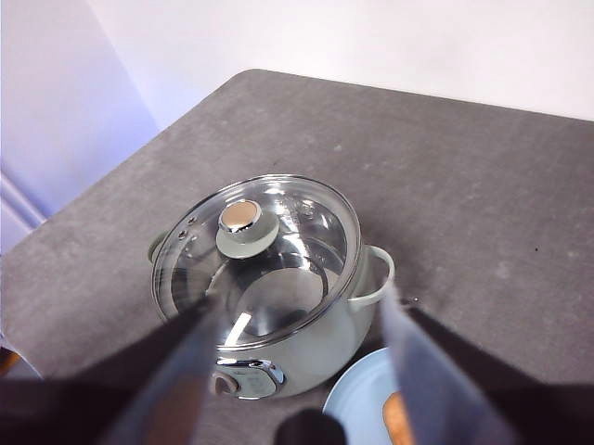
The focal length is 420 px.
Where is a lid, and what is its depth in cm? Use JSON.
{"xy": [289, 250], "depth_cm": 56.9}
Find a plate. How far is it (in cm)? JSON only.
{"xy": [357, 409], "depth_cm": 45.0}
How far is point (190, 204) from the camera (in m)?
0.765
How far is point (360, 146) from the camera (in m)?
0.766
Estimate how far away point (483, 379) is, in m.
0.081
